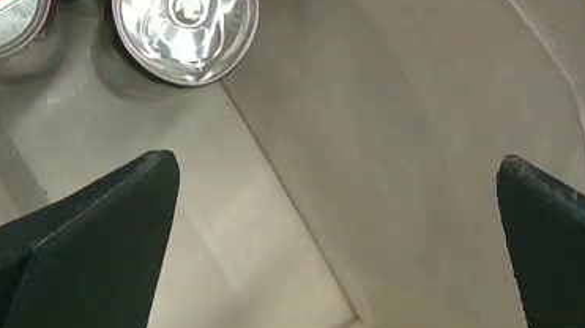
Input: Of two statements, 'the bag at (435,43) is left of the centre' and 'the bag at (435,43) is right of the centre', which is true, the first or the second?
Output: the second
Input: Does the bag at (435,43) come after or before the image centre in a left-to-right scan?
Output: after
